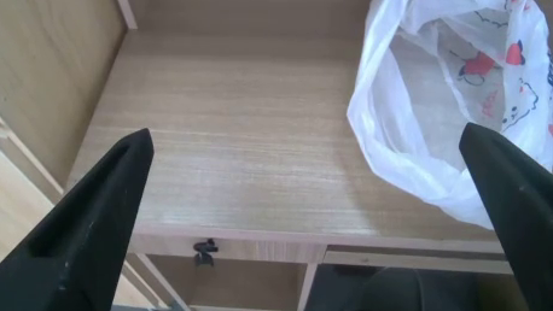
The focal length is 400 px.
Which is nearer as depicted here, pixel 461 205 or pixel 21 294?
pixel 21 294

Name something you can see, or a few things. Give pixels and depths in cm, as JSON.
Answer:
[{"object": "bag", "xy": [449, 77], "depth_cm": 56.6}]

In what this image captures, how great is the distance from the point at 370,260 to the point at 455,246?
0.13 meters

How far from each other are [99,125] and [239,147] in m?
0.19

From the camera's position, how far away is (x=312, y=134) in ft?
1.68

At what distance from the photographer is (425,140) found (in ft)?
1.65

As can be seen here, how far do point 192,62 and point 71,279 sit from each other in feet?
1.76

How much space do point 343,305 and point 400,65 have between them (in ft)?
2.42

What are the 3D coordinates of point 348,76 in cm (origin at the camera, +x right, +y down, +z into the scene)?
(10.4, -11.2, 57.3)

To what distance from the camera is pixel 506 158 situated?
0.11 m

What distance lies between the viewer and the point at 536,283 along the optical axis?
0.302 ft

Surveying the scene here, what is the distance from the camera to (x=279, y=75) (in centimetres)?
57.1

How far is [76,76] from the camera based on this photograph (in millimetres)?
508

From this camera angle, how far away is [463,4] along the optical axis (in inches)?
21.25

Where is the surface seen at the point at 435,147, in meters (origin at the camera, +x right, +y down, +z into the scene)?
(0.198, -0.009, 0.498)

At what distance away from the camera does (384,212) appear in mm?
452

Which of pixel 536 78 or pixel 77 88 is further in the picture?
pixel 77 88

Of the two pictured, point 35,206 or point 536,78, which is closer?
point 536,78
